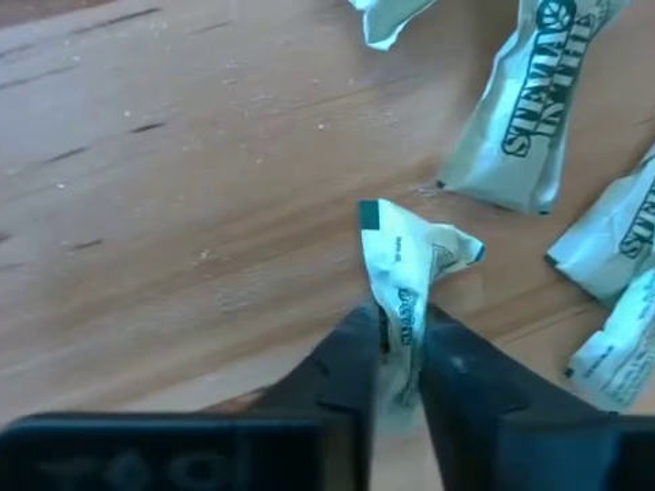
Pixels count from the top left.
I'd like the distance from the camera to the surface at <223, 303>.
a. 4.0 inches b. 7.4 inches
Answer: a
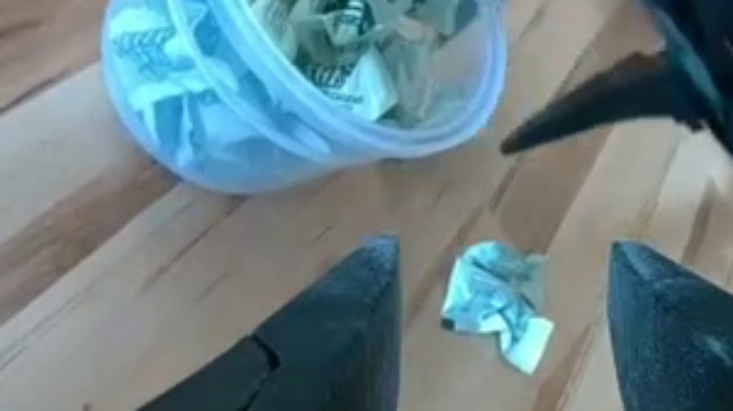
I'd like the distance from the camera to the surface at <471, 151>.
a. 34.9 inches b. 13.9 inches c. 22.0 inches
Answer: b
